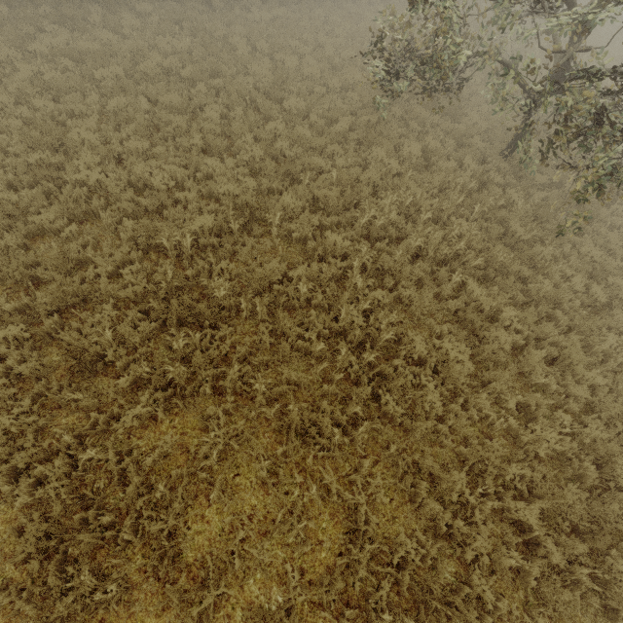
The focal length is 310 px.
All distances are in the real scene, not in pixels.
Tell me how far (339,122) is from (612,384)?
33.6 feet

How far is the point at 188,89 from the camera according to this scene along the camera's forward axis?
10578 millimetres

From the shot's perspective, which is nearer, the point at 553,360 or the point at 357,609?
the point at 357,609

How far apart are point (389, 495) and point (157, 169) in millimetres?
8649

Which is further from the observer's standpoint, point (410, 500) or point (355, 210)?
point (355, 210)

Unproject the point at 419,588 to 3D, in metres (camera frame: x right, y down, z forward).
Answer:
(1.53, 3.93, 4.42)

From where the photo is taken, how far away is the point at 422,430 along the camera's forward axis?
5297 mm

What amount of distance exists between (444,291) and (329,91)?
9593 millimetres

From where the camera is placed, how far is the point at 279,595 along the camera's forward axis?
4156 millimetres

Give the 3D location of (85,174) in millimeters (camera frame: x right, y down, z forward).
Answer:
(-5285, -3193, 7273)

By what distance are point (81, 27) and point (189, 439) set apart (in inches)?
620

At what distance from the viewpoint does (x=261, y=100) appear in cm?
1033

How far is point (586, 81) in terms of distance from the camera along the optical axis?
592cm

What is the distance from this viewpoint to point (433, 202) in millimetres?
8656

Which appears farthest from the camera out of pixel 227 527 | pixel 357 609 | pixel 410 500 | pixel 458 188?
pixel 458 188

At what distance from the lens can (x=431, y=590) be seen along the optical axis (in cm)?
443

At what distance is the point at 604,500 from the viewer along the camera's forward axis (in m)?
5.12

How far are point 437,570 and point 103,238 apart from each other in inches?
341

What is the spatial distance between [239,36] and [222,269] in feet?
41.2

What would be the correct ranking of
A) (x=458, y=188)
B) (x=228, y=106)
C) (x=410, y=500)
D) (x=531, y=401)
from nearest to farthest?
(x=410, y=500) < (x=531, y=401) < (x=458, y=188) < (x=228, y=106)

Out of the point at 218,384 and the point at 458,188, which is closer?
the point at 218,384

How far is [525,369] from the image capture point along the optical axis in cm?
652
